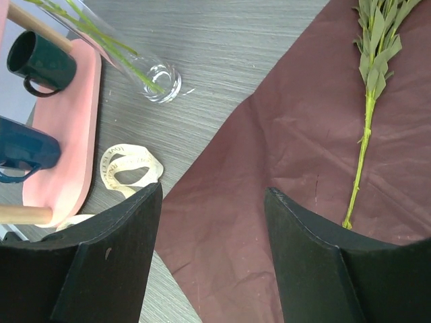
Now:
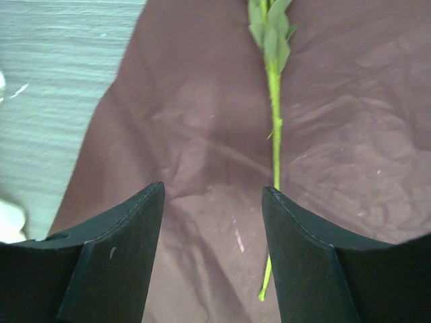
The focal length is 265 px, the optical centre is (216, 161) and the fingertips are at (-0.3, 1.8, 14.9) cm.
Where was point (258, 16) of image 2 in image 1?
[366, 62]
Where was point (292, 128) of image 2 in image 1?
[378, 142]
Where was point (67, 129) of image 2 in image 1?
[211, 119]
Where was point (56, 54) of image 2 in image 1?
[219, 73]
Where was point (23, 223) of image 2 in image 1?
[160, 175]
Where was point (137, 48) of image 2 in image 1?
[274, 75]
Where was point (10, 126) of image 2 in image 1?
[174, 112]
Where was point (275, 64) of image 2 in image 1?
[373, 93]
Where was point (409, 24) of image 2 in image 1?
out of view
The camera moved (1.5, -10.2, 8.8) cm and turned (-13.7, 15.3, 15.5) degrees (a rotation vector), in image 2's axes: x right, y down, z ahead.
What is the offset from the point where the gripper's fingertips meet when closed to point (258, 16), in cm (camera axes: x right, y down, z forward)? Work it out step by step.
Match in image 1: (366, 62)
Lens distortion: small
Without the rotation = (366, 62) rotated by (13.7, -15.3, -15.5) degrees = (257, -34)
Disparity in y = -34 - 16 = -50 px
Pixels from centre = -34 - 161 = -195 px
Depth = (focal length * move down - pixels from centre * move ahead) / disparity = (265 * (-10.2) - (-195) * 8.8) / (-50) = (-2703 - (-1716)) / (-50) = -987 / (-50) = 19.7 cm
Right of the camera = (x - centre x) * depth / focal length = (258 - 216) * 19.7 / 265 = 3.1 cm
Down from the camera = (y - centre y) * depth / focal length = (16 - 161) * 19.7 / 265 = -10.8 cm
Offset = (right, down, depth) - fingertips = (3.1, -10.8, 19.7) - (-0.3, 1.8, 14.9) = (3.4, -12.6, 4.8) cm
Would the fingertips close on that exact spot? no
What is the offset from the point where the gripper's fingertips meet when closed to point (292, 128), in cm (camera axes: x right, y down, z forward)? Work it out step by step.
Match in image 1: (378, 142)
Lens distortion: small
Without the rotation = (378, 142) rotated by (13.7, -15.3, -15.5) degrees = (282, 50)
Disparity in y = 50 - 128 = -78 px
Pixels from centre = 50 - 161 = -111 px
Depth = (focal length * move down - pixels from centre * move ahead) / disparity = (265 * (-10.2) - (-111) * 8.8) / (-78) = (-2703 - (-976.8)) / (-78) = -1726.2 / (-78) = 22.1 cm
Right of the camera = (x - centre x) * depth / focal length = (292 - 216) * 22.1 / 265 = 6.3 cm
Down from the camera = (y - centre y) * depth / focal length = (128 - 161) * 22.1 / 265 = -2.8 cm
Offset = (right, down, depth) - fingertips = (6.3, -2.8, 22.1) - (-0.3, 1.8, 14.9) = (6.6, -4.6, 7.2) cm
Would the fingertips close on that exact spot? no
